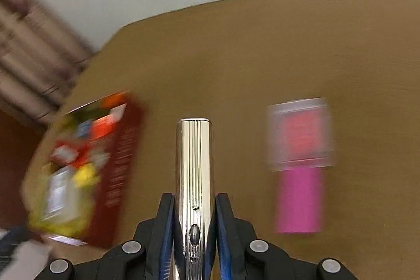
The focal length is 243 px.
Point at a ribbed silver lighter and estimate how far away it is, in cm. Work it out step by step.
Location: (194, 186)
Edges: (176, 205), (212, 206)
Apparent size = √((212 − 176)² + (206 − 205)²) = 36 px
True size ≈ 1.6 cm
Depth = focal length × true size / apparent size = 243 × 1.6 / 36 = 10.8 cm
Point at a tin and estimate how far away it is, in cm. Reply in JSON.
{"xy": [114, 171], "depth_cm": 35.9}
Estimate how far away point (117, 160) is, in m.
0.367
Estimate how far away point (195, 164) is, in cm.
11.2
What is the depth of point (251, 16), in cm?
43.1
